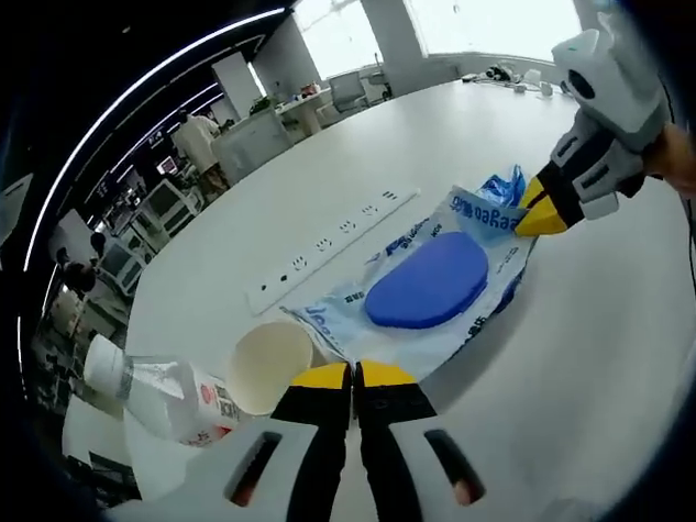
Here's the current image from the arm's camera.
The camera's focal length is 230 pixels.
Prompt: which is deeper the white power strip @ 331,247 or the paper cup @ 269,364
Reply in plain English.
Response: The white power strip is the farther one.

Prompt: From where the camera sits, does the spot at 431,297 lie nearer than the spot at 485,213?
Response: yes

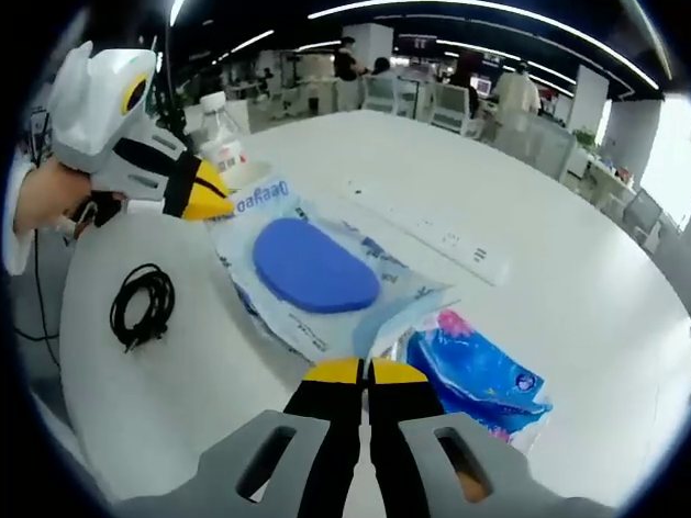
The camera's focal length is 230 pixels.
Prompt: which is deeper the package @ 314,267 or the spot at 454,226
Reply in plain English.
Response: The spot at 454,226 is the farther one.

Prompt: From where the camera sits, does the spot at 252,221 lie nearer than the spot at 357,276?
Response: no

